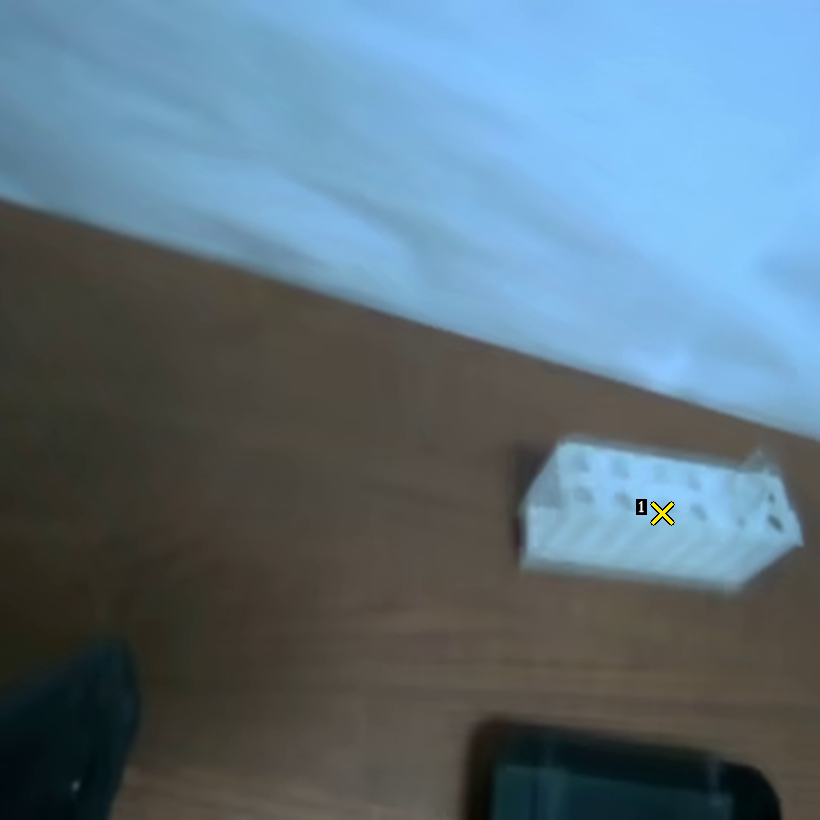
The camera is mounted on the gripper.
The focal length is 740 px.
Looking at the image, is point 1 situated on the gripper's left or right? right
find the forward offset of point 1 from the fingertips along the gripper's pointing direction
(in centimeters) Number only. 35.5
